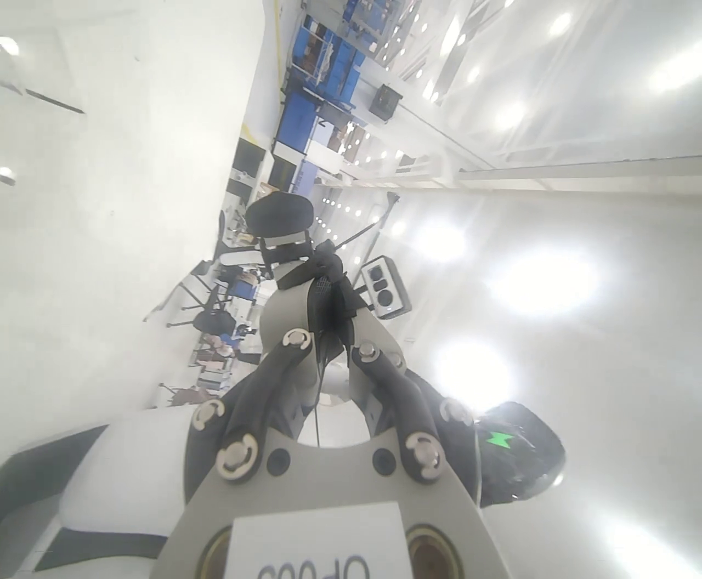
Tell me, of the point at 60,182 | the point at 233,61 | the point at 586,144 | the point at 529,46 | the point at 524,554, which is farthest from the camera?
the point at 529,46

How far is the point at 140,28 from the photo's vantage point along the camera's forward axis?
0.700ft

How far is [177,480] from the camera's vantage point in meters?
0.307

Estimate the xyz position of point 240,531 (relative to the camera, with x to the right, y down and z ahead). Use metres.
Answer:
(-0.019, 0.049, 0.049)

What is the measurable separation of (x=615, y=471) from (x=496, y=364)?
162.1 centimetres

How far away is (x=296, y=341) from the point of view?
93 millimetres

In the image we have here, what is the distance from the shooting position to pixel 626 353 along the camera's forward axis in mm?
2939

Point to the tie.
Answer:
(364,234)

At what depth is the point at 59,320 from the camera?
227 millimetres

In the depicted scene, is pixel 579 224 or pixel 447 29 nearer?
pixel 579 224

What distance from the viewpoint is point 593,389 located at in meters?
3.123

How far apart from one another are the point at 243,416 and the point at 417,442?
0.153ft

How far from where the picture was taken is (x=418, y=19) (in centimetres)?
470.2

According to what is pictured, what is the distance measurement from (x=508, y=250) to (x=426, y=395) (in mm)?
5198

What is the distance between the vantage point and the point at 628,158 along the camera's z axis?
315.9cm

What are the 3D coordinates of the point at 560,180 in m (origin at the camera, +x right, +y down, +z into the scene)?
(3.267, -1.574, 3.590)

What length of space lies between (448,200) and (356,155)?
2944 mm

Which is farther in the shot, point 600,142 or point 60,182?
point 600,142
